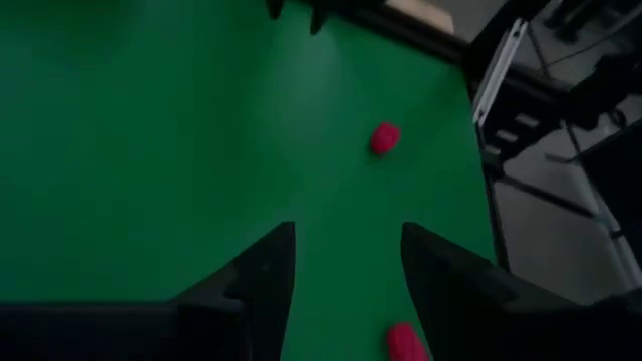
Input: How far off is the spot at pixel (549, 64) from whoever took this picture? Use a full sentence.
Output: From the lens, the spot at pixel (549, 64) is about 2905 millimeters away.
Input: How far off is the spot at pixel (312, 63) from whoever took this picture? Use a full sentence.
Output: The distance between the lens and the spot at pixel (312, 63) is 410 millimeters.
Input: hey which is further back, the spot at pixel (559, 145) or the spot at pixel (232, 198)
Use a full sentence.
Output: Ranking the spot at pixel (559, 145) and the spot at pixel (232, 198) by depth, the farther comes out as the spot at pixel (559, 145).
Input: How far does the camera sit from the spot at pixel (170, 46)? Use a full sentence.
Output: From where the picture was taken, the spot at pixel (170, 46) is about 343 millimeters away.
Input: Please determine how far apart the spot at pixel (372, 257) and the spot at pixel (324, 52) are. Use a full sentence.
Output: In the real scene, the spot at pixel (372, 257) and the spot at pixel (324, 52) are separated by 277 millimeters, point to point.
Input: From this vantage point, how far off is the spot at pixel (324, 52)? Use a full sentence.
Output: Measured from the camera, the spot at pixel (324, 52) is 429 millimeters away.
